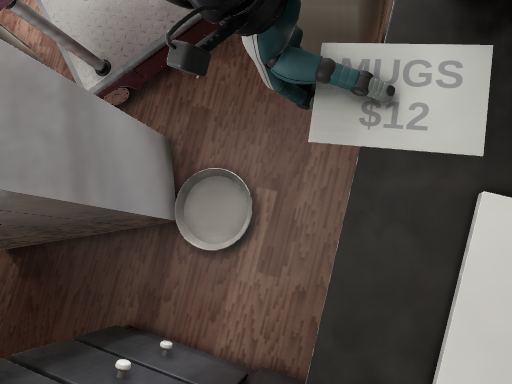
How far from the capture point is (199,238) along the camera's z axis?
3.865 feet

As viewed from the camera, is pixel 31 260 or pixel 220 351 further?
pixel 31 260

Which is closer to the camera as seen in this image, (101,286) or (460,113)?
(460,113)

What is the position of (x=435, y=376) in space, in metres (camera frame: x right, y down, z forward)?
(0.144, 0.148, 0.322)

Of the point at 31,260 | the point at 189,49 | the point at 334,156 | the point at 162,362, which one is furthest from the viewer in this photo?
the point at 31,260

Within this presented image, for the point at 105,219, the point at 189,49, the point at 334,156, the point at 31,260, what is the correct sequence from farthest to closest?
the point at 31,260
the point at 334,156
the point at 105,219
the point at 189,49

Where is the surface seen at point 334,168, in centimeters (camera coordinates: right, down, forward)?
(21.8, -6.5, 111.5)

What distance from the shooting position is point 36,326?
50.54 inches

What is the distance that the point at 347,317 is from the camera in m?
0.351

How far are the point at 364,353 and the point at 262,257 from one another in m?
0.792

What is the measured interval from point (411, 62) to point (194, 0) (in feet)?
0.664

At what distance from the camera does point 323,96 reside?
38.5 cm

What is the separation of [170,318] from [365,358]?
0.927 m

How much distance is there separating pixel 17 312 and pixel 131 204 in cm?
68.3

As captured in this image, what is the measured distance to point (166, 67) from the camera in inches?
51.30

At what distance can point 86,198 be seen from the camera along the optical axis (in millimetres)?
816

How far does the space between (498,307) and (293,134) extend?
889mm

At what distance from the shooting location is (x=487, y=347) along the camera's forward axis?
0.310 m

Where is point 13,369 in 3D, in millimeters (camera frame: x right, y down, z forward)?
(-438, 321, 727)

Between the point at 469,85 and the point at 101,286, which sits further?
the point at 101,286

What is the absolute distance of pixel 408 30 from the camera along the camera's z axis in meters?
0.374

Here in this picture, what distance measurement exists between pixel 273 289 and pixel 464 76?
33.52 inches

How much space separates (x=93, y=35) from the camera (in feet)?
3.968
